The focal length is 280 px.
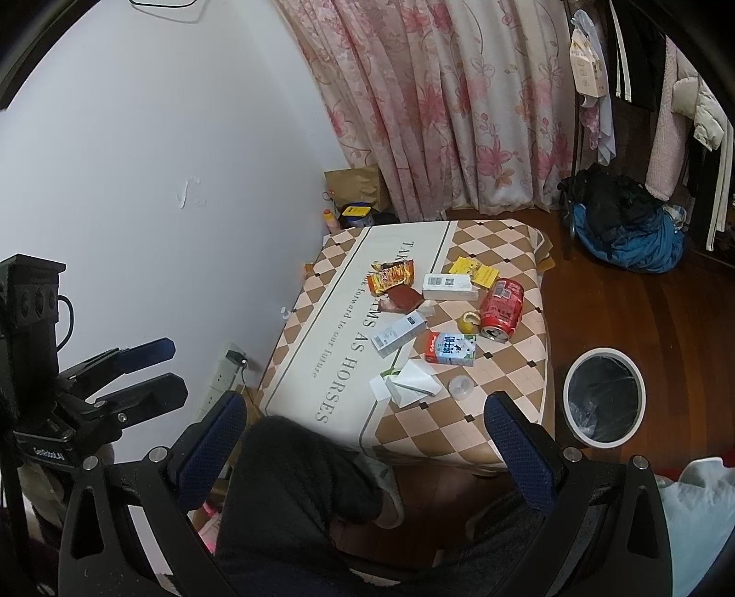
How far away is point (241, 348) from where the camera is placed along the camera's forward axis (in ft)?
3.138

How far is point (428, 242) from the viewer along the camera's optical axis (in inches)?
26.44

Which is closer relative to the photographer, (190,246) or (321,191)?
(190,246)

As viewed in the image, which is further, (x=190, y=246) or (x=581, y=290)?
(x=581, y=290)

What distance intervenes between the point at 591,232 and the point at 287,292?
1.293 metres

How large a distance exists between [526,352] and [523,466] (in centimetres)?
42.9

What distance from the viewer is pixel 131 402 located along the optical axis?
9.2 cm

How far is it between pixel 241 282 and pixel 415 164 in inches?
32.57

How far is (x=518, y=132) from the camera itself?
34.61 inches

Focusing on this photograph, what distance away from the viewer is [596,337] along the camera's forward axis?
2.477 feet

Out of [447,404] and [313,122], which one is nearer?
[447,404]

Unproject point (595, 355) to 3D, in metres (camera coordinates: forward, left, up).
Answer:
(0.513, -0.553, -0.104)

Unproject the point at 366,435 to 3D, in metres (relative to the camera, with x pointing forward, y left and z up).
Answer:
(0.453, -0.001, -0.209)

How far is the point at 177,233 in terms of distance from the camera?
68.6 centimetres

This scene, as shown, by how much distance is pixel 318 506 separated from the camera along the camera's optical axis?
39.3cm

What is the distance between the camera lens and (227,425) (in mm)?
90

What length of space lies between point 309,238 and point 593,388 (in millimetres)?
1280

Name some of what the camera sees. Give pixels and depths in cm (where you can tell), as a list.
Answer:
- small clear cup (460,387)
- white bin (603,397)
- red soda can (502,304): 44.9 cm
- long white box (398,334): 51.3 cm
- milk carton (451,349): 45.8 cm
- checked cloth (460,432): 40.3 cm
